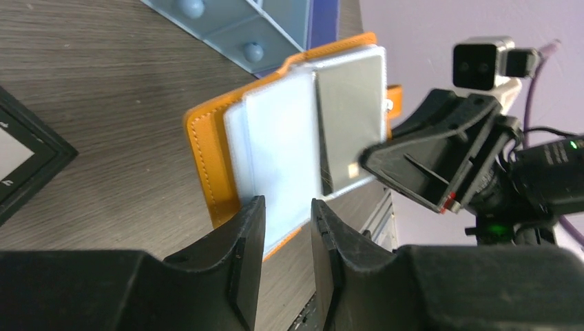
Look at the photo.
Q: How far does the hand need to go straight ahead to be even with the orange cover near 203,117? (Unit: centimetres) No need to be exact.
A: About 2 centimetres along the axis.
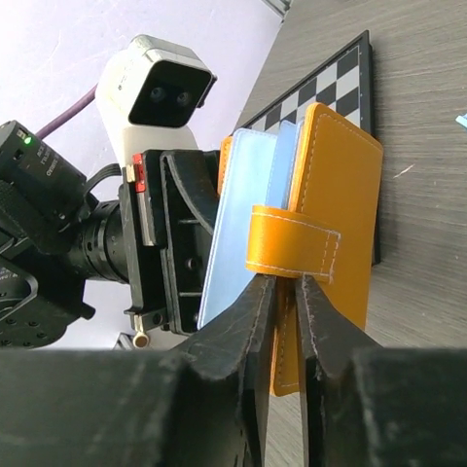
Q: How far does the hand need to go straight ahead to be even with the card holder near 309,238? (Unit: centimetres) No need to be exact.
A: About 1 centimetre along the axis.
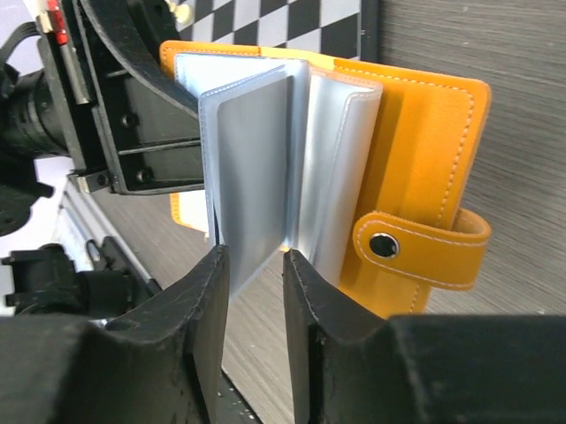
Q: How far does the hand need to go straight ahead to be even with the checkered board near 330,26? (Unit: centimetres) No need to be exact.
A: About 23 centimetres along the axis.
